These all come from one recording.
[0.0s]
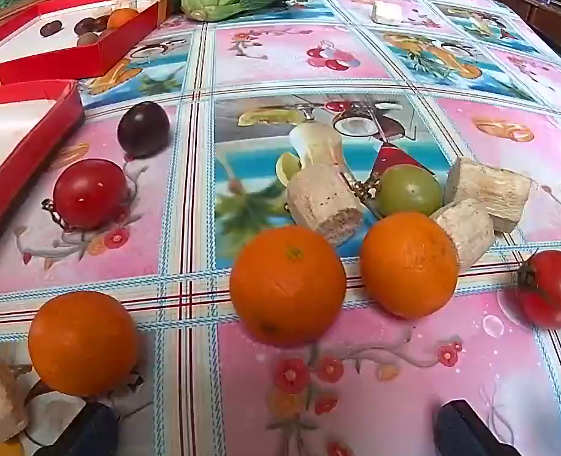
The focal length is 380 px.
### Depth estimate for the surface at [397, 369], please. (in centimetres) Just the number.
11.5

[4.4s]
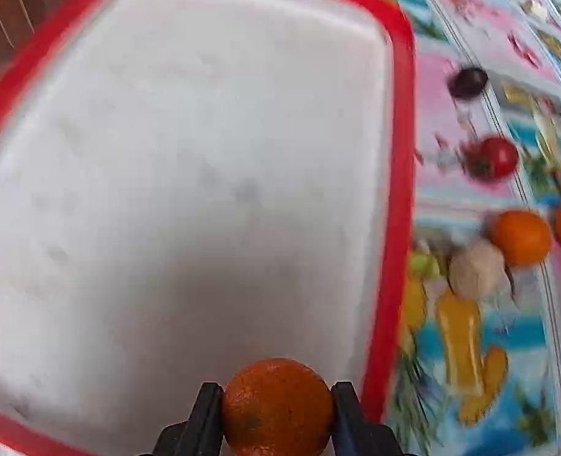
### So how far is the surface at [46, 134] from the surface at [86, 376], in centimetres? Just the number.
12.4

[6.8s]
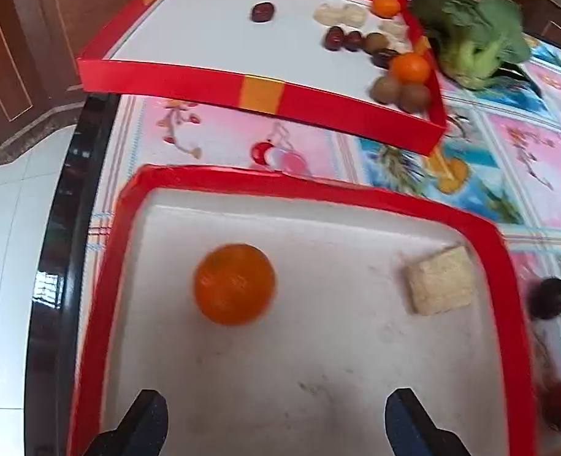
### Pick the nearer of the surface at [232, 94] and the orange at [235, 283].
orange at [235, 283]

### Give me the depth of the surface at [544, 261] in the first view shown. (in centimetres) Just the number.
11.7

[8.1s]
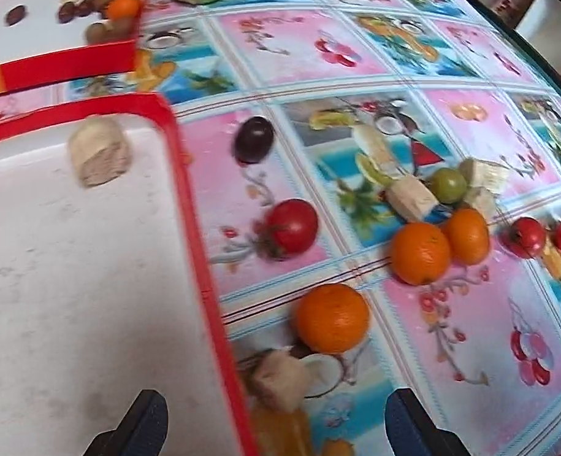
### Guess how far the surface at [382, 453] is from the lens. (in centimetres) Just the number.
16.1

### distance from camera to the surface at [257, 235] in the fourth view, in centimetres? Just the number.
21.5

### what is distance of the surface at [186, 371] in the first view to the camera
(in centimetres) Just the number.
11.4

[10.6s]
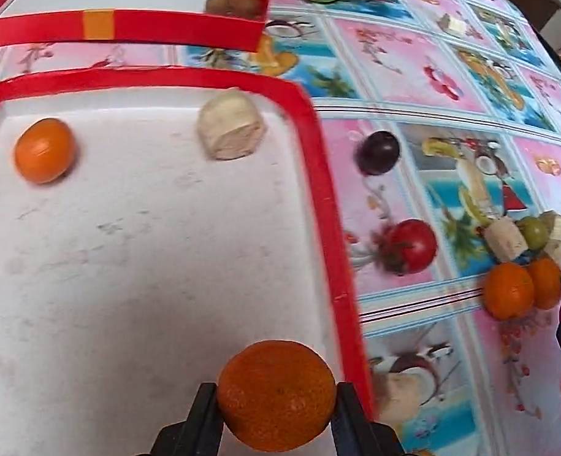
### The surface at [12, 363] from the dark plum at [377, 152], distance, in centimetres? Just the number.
23.2

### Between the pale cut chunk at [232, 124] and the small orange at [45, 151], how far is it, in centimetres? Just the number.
9.7

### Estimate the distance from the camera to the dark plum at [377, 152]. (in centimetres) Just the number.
22.9

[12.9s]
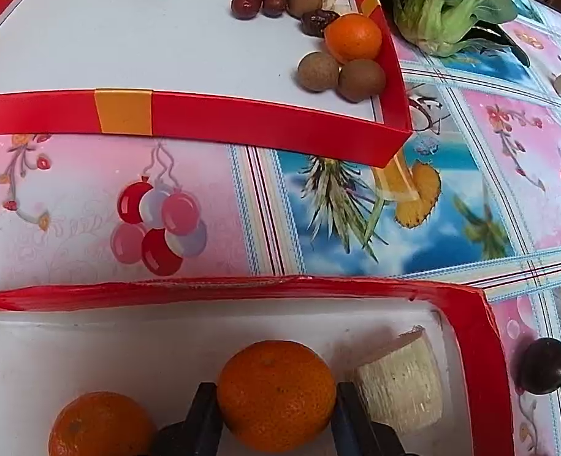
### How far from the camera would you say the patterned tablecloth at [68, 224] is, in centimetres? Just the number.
14.3

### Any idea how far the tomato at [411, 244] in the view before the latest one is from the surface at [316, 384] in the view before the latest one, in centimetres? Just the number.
11.9

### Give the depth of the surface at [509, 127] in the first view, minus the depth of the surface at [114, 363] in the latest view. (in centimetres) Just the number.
10.7

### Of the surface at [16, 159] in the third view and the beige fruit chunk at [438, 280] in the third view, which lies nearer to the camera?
beige fruit chunk at [438, 280] in the third view

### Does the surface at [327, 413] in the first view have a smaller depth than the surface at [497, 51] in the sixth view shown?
Yes

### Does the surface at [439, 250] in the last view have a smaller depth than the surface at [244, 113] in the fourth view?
Yes

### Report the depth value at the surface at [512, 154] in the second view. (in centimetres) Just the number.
19.4

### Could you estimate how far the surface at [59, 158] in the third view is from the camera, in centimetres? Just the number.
117.6

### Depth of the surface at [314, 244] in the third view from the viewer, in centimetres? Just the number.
19.8

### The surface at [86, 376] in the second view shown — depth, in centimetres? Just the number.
12.5

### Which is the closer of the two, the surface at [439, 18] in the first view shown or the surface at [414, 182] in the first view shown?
surface at [414, 182] in the first view shown

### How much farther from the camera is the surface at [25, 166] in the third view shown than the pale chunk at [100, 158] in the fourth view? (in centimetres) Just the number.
95.7

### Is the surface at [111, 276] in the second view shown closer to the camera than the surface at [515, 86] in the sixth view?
Yes

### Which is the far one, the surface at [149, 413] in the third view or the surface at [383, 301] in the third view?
surface at [383, 301] in the third view

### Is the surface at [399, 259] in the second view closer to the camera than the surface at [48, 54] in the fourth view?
Yes

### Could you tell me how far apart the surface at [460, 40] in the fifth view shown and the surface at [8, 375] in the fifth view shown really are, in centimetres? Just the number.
54.2

